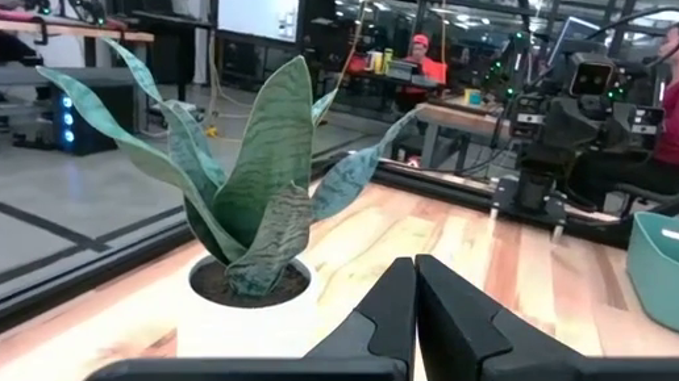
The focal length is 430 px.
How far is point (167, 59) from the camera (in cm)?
364.5
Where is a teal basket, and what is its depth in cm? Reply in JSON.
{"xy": [675, 288], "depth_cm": 45.0}
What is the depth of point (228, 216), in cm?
25.3
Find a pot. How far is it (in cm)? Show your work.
Location: (221, 331)
Edges: (178, 306), (316, 309)
Size in the image = √((316 - 178)² + (309 - 306)²) = 138 px
Physical size ≈ 9.2 cm
Depth = focal length × physical size / size in the image = 430 × 9.2 / 138 = 28.7 cm
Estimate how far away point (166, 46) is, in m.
3.597
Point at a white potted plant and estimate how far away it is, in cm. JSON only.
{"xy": [251, 289], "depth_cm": 29.2}
